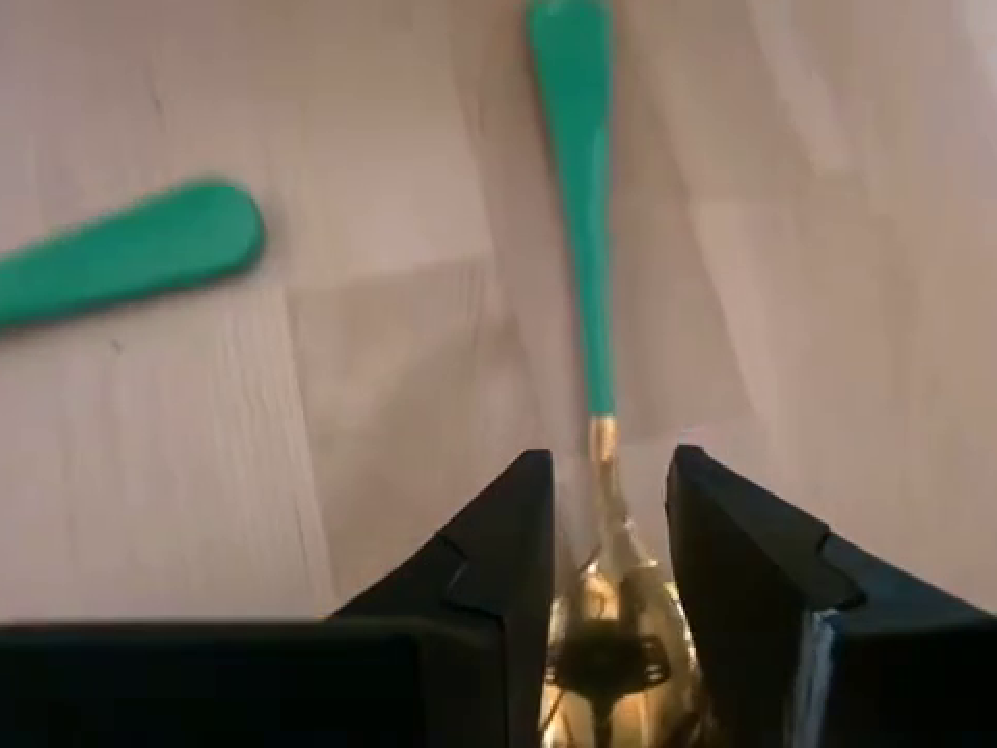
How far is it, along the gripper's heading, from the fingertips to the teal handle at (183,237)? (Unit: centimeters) 5.0 cm
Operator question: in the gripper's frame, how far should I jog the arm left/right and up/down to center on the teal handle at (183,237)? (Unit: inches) 3.5 in left / 1.3 in up
